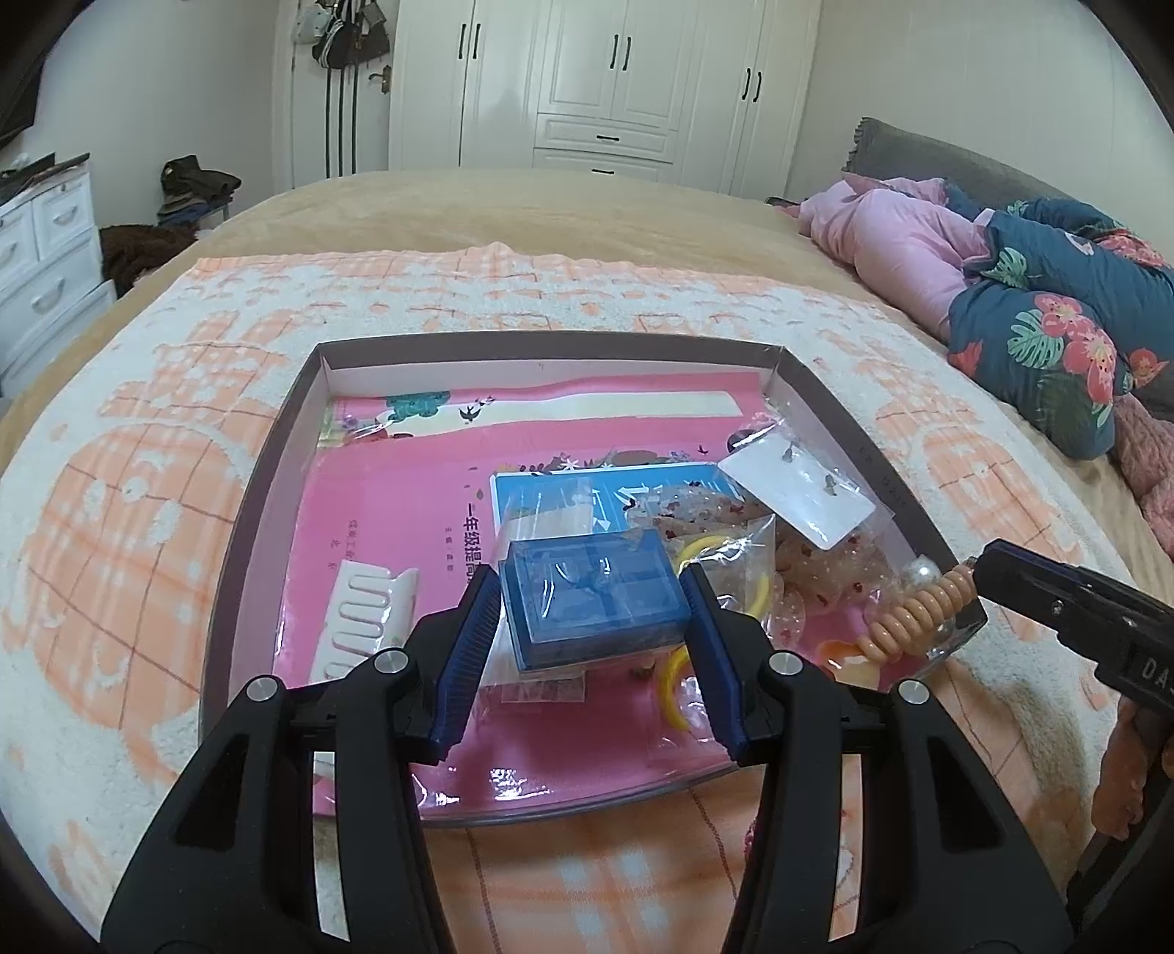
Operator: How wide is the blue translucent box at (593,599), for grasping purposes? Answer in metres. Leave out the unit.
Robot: 0.04
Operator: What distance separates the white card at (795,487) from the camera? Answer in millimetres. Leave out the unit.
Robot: 172
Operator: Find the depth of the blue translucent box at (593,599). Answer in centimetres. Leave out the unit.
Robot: 10
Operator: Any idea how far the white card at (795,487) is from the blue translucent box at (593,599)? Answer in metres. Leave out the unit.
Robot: 0.11
